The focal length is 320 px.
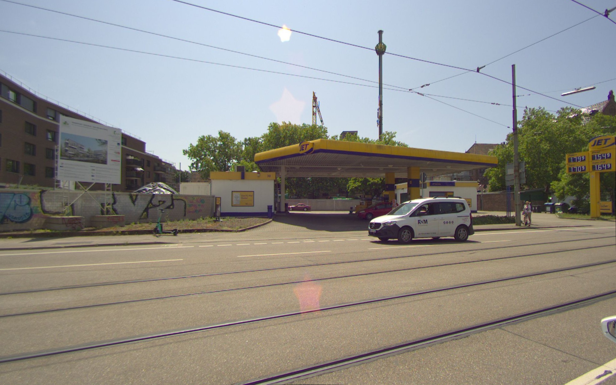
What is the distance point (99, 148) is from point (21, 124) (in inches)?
1637

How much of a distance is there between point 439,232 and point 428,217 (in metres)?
0.80

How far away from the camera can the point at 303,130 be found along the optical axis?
67.2 m

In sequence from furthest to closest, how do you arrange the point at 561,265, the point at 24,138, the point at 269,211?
the point at 24,138, the point at 269,211, the point at 561,265

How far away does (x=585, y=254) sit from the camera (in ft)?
30.1

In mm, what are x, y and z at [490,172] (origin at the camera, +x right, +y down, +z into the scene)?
(32095, -3839, 56396)

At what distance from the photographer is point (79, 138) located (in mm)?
15975

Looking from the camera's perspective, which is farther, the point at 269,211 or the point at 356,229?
the point at 269,211

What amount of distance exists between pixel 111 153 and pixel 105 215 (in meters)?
3.32

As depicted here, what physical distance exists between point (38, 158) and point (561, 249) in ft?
210

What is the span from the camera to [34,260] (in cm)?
827

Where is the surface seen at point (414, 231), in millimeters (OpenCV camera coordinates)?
(4168, 1409, 12618)

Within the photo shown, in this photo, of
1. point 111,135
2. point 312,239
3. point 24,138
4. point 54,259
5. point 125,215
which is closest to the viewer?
point 54,259

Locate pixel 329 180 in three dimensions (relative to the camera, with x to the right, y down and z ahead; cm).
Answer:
(401, -299, 6744)

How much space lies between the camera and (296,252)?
9.76 m

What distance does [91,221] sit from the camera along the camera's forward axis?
1716 cm

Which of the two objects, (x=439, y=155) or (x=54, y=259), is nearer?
(x=54, y=259)

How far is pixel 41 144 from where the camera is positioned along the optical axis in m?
49.7

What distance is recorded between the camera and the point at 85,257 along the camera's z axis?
29.1 feet

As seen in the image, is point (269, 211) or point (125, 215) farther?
point (269, 211)

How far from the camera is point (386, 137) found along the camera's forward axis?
6893 centimetres

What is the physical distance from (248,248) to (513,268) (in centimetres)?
752

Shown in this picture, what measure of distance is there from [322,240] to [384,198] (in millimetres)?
18457
